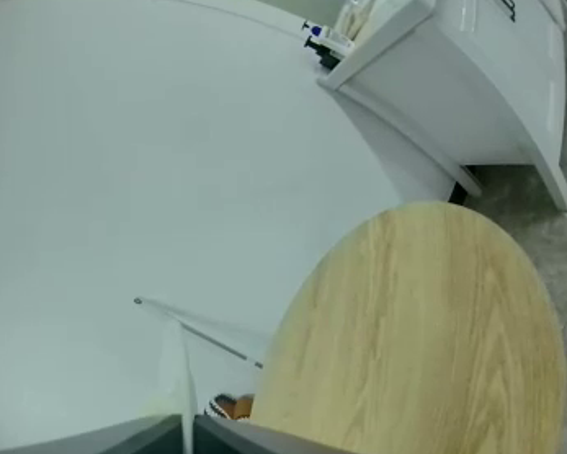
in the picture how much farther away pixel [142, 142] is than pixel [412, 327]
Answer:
Around 497 mm, I think.
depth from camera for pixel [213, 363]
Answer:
Maybe 928 mm.
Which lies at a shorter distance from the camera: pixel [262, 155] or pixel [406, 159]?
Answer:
That would be pixel [262, 155].
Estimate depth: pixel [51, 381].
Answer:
Its depth is about 725 mm.
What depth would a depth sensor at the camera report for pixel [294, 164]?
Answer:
About 919 mm from the camera.
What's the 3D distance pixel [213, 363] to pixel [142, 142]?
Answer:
Best guess: 936 mm.
